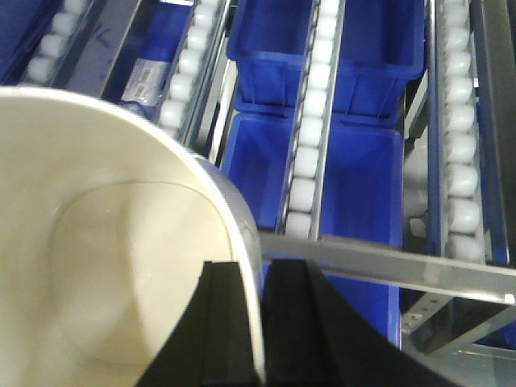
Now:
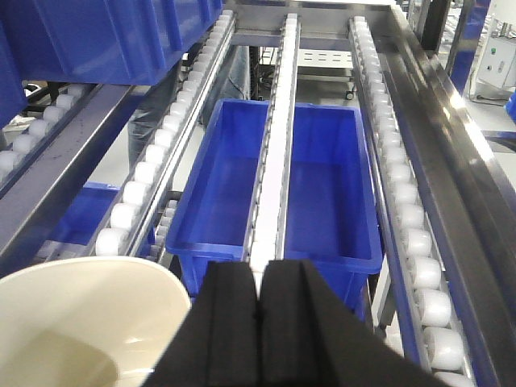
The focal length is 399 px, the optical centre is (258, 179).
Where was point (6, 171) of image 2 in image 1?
out of view
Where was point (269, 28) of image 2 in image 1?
out of view
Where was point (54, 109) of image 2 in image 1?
out of view
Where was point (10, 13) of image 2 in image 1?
out of view
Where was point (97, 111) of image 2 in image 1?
out of view
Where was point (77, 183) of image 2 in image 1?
[153, 6]
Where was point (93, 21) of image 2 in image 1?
out of view
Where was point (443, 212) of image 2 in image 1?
[489, 35]
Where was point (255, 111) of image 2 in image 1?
out of view
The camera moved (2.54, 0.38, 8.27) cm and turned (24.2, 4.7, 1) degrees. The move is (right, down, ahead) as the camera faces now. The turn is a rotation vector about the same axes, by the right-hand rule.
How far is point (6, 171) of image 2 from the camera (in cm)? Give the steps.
In image 1: out of view, so can't triangulate
Estimated depth ≈ 46.2 cm
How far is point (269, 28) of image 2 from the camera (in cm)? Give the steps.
In image 1: out of view, so can't triangulate
Estimated depth ≈ 92.9 cm
